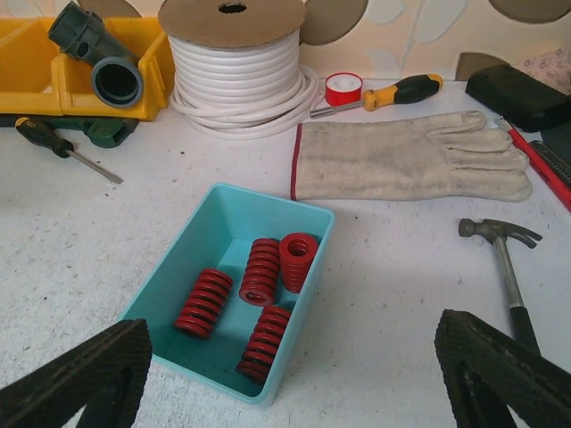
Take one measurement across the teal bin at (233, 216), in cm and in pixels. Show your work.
Real span: about 14.5 cm
Edge pixels: (189, 376), (263, 193)
Apparent span = sqrt((263 - 189)^2 + (376 - 193)^2) = 197 px
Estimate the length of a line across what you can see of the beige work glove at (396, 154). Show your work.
Real span: about 24.3 cm
Edge pixels: (295, 154), (526, 156)
Apparent span = sqrt((526 - 295)^2 + (156 - 154)^2) = 231 px
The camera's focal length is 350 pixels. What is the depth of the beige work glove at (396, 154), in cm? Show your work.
Depth = focal length * real span / apparent span = 350 * 24.3 / 231 = 36.8 cm
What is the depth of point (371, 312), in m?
0.286
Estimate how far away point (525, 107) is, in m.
0.397
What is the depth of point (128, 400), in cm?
8.4
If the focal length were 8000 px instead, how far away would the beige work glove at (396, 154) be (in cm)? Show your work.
Depth = focal length * real span / apparent span = 8000 * 24.3 / 231 = 841.6 cm
